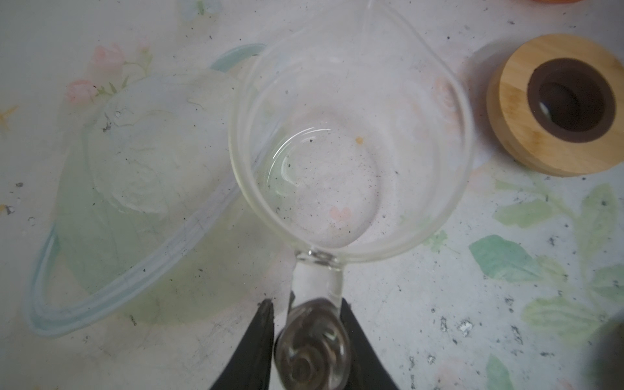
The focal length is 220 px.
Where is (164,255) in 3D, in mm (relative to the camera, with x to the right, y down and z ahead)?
(-109, 50, 171)

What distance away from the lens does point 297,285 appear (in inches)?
2.91

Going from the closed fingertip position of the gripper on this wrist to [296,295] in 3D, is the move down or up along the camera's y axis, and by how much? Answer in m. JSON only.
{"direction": "up", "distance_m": 0.017}

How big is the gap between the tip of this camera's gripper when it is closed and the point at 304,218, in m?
0.084

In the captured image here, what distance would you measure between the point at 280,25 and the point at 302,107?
0.077m

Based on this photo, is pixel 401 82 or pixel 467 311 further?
pixel 401 82

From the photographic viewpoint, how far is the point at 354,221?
0.172 metres

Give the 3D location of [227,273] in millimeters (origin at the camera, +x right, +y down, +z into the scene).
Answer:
(-59, 62, 168)

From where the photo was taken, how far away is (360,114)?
0.606 ft

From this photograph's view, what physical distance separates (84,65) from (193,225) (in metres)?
0.171

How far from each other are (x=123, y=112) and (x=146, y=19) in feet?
0.282

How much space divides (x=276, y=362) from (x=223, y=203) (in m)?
0.131

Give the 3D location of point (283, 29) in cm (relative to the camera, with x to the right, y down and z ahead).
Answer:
(-1.9, -13.3, 19.8)

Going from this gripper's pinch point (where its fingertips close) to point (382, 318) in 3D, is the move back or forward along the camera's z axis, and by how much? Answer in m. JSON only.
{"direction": "forward", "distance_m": 0.067}

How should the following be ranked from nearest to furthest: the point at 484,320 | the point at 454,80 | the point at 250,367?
the point at 250,367 → the point at 484,320 → the point at 454,80

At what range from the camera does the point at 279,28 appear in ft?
0.650

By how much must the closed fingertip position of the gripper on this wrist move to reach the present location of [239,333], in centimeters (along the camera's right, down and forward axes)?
(-4.7, 4.9, 6.7)

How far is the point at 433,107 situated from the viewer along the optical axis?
7.25 inches

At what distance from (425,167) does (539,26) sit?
162 mm

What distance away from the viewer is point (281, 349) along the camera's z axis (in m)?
0.064

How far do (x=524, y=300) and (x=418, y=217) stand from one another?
0.304 ft

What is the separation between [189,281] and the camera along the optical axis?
0.168 meters

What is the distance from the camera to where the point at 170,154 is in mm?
183

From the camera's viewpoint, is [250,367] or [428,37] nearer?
[250,367]

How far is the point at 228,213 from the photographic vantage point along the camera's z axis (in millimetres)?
175

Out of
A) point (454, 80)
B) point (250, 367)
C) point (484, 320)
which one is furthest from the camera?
point (454, 80)

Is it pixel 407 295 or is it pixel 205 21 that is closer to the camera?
pixel 407 295
